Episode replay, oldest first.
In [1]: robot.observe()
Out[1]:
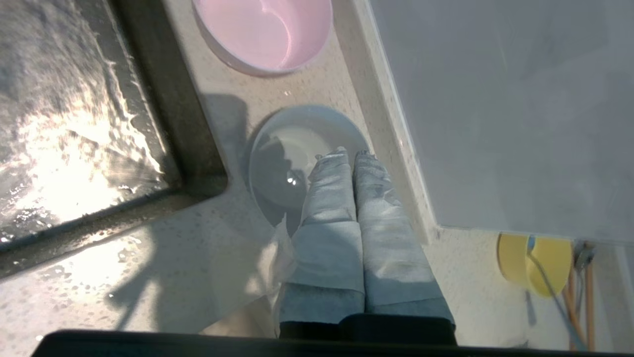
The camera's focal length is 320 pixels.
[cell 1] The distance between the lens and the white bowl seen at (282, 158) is 33 cm.
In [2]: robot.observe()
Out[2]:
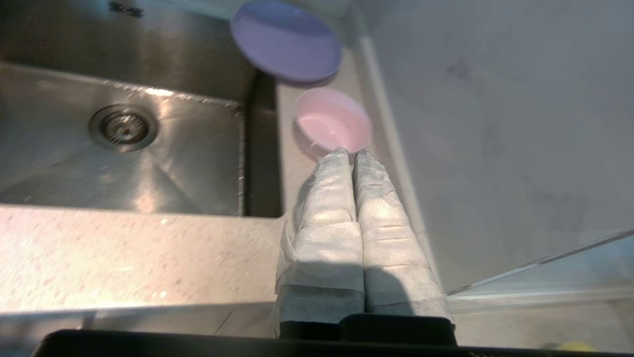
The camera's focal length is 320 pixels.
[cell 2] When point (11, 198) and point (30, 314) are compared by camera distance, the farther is point (11, 198).
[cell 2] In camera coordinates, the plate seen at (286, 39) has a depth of 60 cm.
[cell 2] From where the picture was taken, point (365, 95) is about 59 cm away.
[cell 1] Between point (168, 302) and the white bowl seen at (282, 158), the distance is 16 cm.
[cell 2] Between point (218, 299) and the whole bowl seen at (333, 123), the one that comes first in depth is point (218, 299).
